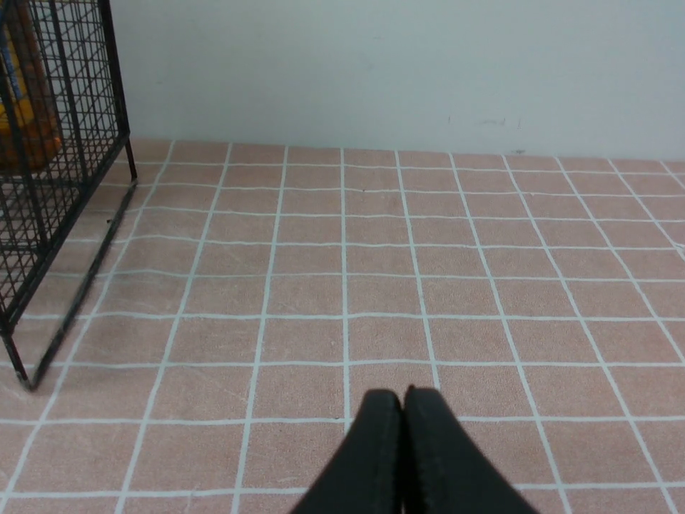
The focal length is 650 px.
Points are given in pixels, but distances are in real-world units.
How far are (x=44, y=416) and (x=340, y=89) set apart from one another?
369mm

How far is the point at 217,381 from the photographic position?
373mm

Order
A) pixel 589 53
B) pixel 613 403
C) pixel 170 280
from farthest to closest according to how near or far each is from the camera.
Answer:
pixel 589 53, pixel 170 280, pixel 613 403

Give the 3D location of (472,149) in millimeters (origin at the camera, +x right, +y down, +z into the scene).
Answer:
(126, -104, 622)

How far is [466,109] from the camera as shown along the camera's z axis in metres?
0.597

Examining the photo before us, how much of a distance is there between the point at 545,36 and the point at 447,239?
20.9 cm

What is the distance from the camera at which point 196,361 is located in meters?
0.387

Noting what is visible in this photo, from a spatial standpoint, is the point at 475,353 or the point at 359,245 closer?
the point at 475,353

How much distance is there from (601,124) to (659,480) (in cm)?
38.4

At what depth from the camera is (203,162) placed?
606mm

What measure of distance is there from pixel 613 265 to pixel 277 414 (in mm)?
281

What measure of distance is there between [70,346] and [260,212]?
18.8 centimetres

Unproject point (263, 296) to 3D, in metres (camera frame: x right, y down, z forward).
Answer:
(-0.053, 0.027, 0.440)

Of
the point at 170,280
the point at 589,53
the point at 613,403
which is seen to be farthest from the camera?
the point at 589,53

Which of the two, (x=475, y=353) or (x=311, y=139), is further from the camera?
(x=311, y=139)

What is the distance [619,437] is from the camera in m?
0.343

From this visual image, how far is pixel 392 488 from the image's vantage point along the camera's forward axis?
8.0 cm

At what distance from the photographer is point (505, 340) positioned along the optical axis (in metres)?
0.405

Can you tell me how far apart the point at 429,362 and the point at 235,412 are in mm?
118

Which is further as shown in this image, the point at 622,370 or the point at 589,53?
the point at 589,53

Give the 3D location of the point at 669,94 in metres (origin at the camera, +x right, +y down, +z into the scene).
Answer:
(0.302, -0.150, 0.587)

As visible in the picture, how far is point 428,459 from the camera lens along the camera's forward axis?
0.087 metres

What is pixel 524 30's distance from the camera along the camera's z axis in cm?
55.5
